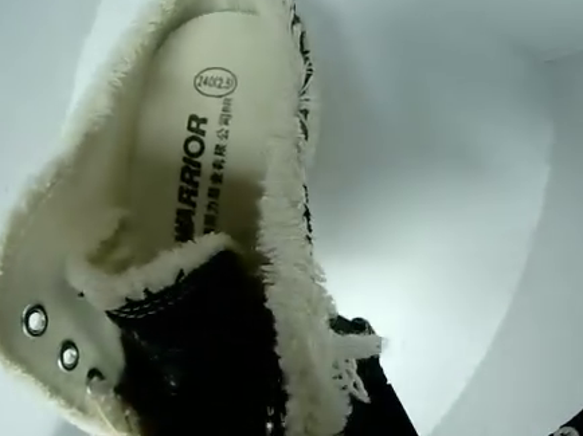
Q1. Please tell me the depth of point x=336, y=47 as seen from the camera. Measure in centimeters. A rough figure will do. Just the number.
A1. 11

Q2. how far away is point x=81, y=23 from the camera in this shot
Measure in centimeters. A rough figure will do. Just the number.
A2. 10

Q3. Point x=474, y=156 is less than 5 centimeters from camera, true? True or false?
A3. False

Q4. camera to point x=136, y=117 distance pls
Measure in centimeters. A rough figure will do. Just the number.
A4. 9

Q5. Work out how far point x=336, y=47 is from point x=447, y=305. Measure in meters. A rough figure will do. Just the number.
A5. 0.14

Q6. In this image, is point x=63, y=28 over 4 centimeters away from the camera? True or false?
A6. True

